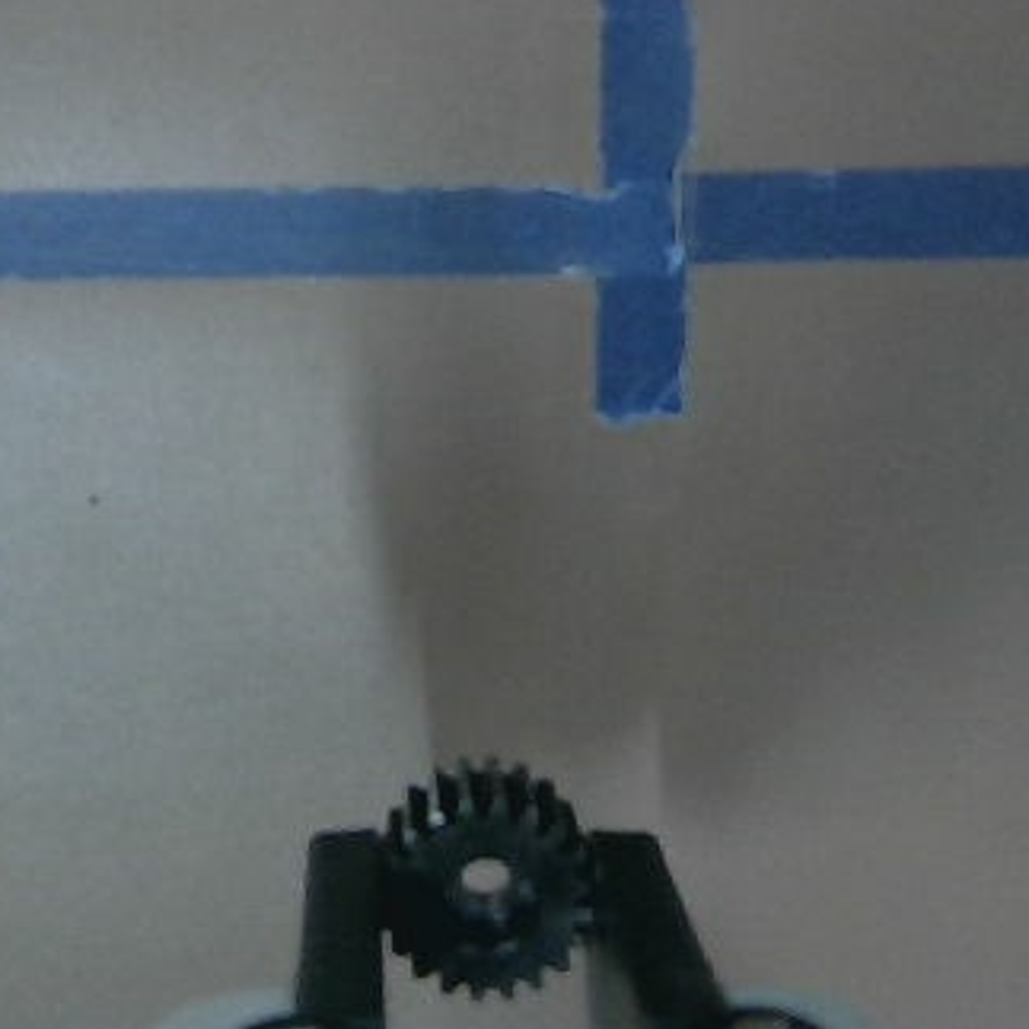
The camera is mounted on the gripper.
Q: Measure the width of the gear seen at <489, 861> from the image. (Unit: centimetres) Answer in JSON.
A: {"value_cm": 2.0}
